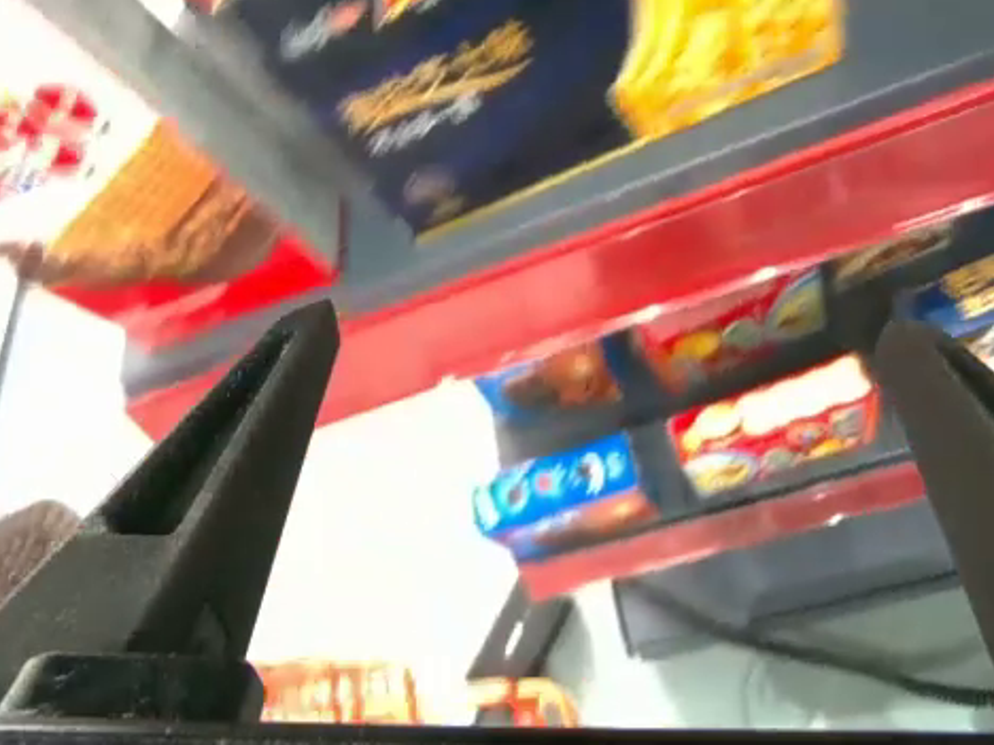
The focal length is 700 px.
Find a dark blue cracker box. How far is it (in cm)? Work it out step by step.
Position in the image: (563, 499)
Edge pixels: (479, 525), (638, 477)
Span in pixels = sqrt((638 - 479)^2 + (525 - 477)^2) = 166 px
Real span: about 12.7 cm
Depth = focal length * real span / span in pixels = 700 * 12.7 / 166 = 53.6 cm
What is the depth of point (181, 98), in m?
0.202
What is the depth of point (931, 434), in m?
0.106
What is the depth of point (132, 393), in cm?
27.7
